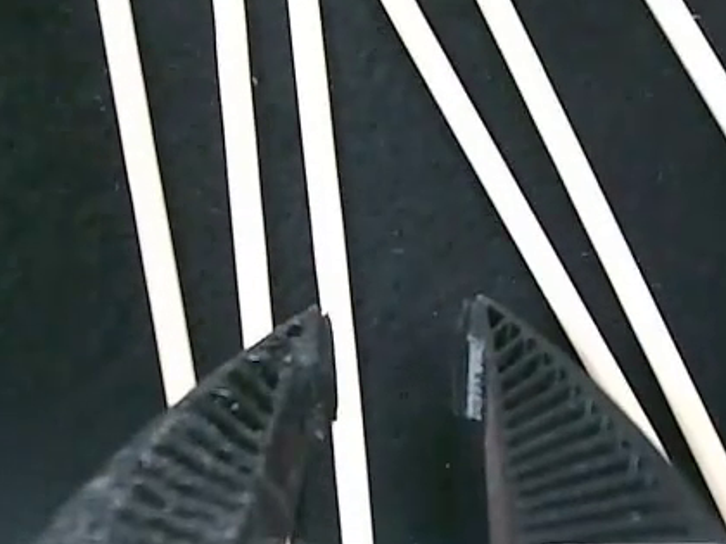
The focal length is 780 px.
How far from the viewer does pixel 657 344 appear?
6.05 inches

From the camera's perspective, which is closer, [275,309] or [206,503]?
[206,503]

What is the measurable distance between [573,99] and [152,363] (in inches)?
3.77

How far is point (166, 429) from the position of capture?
0.10 metres

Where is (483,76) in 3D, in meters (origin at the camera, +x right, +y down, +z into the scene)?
(0.024, -0.038, 0.151)

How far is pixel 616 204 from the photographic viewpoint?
0.15 m

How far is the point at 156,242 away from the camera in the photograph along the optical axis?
15.0 centimetres

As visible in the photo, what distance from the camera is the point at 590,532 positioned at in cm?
8.6

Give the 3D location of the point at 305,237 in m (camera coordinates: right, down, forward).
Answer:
(-0.011, -0.007, 0.151)

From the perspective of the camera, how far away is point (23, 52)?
149mm

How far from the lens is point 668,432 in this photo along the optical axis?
0.16 meters

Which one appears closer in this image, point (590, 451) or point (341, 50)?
point (590, 451)

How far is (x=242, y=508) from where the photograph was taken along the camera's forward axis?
92 mm

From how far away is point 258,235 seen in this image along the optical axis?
0.495 ft

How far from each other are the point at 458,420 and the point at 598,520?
2.61 inches

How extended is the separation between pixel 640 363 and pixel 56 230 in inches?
4.55

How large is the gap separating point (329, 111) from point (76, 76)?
0.05m

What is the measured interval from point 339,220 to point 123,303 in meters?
0.04

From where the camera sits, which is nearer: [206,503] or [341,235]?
[206,503]

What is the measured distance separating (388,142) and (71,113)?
0.06 metres

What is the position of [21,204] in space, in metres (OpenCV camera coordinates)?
(-0.064, -0.013, 0.150)
